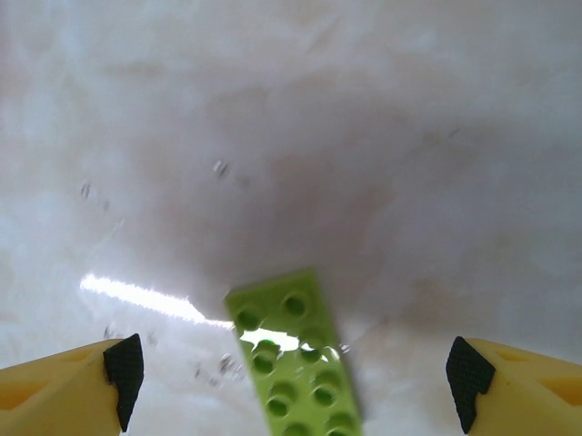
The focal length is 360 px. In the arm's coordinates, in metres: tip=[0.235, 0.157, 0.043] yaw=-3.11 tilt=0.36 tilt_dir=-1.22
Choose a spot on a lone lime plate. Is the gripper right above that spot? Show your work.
Lone lime plate: pixel (296, 359)
Where the gripper would land: (301, 322)
Offset right in the image ≈ -0.002 m
Offset up in the image ≈ -0.015 m
Image right, in the arm's axes = (cos(yaw), sin(yaw)) = (cos(-3.11), sin(-3.11)) = (-1.000, -0.032)
Image up, in the arm's axes = (-sin(yaw), cos(yaw)) = (0.032, -1.000)
Move = offset right · image right + offset up · image up = -0.002 · (-1.000, -0.032) + (-0.015) · (0.032, -1.000) = (0.002, 0.015) m
New position = tip + move = (0.235, 0.157) + (0.002, 0.015) = (0.237, 0.172) m
Distance to move = √(0.002² + 0.015²) = 0.015 m
Lined up (within 0.02 m)? 0.015 < 0.02, so yes
